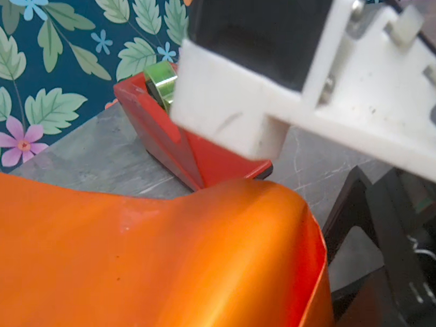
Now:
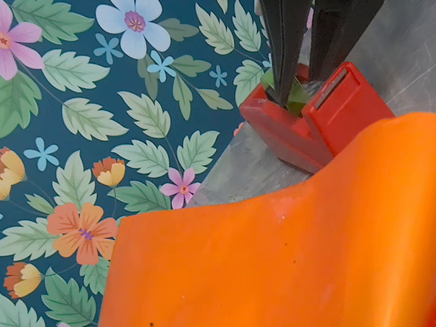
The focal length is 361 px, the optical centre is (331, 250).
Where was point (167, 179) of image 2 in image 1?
[2, 127]
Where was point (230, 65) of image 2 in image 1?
[119, 36]
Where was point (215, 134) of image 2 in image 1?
[81, 99]
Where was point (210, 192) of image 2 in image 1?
[58, 158]
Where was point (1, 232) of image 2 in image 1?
out of view
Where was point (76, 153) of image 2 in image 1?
out of view
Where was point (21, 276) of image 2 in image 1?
out of view
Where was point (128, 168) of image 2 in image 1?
out of view
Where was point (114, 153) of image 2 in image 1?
out of view
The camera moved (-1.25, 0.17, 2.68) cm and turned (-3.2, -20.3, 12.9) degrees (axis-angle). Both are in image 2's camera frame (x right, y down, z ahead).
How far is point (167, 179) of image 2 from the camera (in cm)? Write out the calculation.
Match in image 1: (2, 127)
Lens distortion: small, but non-square pixels can throw off triangulation
Estimated depth: about 50.7 cm
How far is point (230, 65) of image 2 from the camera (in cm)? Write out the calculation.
Match in image 1: (119, 36)
Lens distortion: small, but non-square pixels can throw off triangulation
Estimated depth: about 55.2 cm
